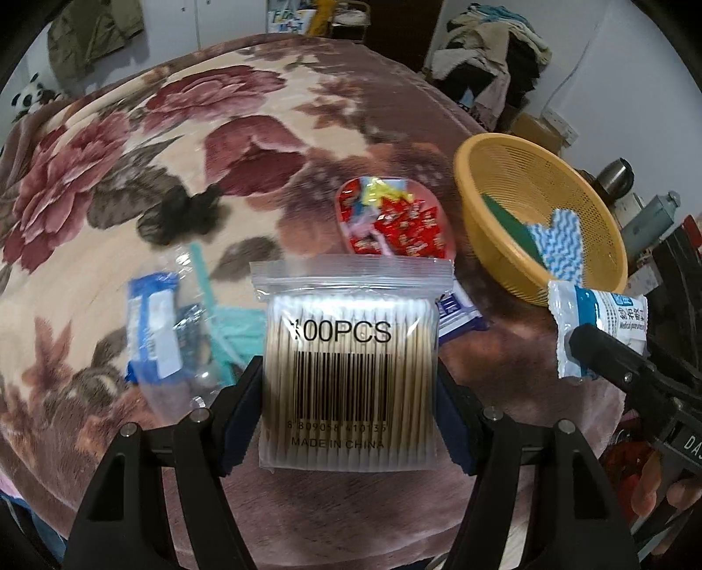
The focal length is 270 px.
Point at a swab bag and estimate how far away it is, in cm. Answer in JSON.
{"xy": [351, 377], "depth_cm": 9.3}
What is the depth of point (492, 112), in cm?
104.8
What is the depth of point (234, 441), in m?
0.07
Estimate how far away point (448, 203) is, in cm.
34.5
